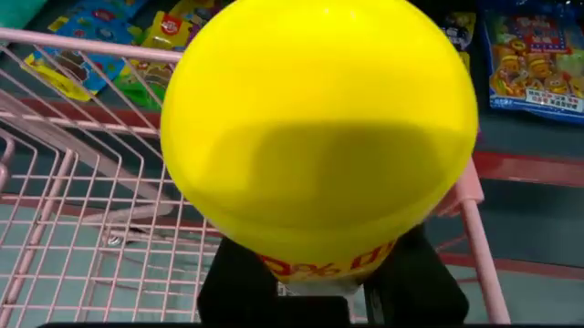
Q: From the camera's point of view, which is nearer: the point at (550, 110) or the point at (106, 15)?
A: The point at (550, 110).
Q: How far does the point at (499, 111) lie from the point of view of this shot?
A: 42.5 cm.
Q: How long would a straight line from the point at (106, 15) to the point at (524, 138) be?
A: 66.5 cm.
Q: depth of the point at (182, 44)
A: 45.7 cm.
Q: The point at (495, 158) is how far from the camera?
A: 40.3 cm.
